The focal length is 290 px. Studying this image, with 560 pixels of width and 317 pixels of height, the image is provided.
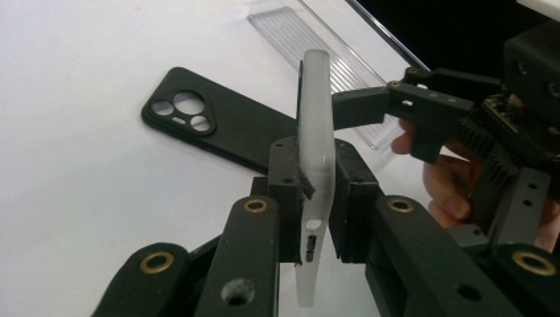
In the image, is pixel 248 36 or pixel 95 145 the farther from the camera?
pixel 248 36

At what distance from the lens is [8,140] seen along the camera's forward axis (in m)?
0.208

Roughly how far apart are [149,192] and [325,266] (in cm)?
16.1

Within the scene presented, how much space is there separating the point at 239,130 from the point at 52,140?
0.150 metres

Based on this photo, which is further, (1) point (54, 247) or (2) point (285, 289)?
(2) point (285, 289)

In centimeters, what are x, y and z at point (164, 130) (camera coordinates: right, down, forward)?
(-10.3, -2.5, 25.5)

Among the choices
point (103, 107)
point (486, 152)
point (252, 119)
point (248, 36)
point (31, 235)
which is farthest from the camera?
point (248, 36)

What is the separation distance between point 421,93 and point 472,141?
4.0 cm

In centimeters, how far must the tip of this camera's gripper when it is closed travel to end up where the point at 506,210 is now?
8.4

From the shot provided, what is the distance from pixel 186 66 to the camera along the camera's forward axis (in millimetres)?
307

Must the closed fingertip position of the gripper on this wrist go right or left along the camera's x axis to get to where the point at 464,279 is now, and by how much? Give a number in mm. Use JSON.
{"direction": "right", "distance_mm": 20}

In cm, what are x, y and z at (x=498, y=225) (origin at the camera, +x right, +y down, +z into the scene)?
(8.8, 2.7, 11.4)

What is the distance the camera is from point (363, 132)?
0.358m

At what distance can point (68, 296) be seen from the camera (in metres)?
0.177

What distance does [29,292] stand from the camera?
172 millimetres

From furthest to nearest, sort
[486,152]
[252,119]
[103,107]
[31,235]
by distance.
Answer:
[252,119], [103,107], [31,235], [486,152]

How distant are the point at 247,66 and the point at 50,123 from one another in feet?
0.664

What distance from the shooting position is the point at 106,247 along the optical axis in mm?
197

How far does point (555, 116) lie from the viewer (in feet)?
0.424

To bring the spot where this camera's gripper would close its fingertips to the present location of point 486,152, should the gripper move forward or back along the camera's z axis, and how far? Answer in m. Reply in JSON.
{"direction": "forward", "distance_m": 0.041}

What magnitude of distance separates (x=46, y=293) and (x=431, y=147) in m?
0.259

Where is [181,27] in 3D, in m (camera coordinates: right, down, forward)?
(-0.115, -0.154, 0.334)

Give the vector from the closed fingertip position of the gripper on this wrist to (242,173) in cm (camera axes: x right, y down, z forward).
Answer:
(-4.5, 1.2, 15.6)

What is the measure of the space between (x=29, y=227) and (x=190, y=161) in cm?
11.7

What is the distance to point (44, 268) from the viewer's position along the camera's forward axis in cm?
18.0

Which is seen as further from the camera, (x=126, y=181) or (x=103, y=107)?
(x=103, y=107)

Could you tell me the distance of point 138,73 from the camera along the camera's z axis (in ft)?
0.916
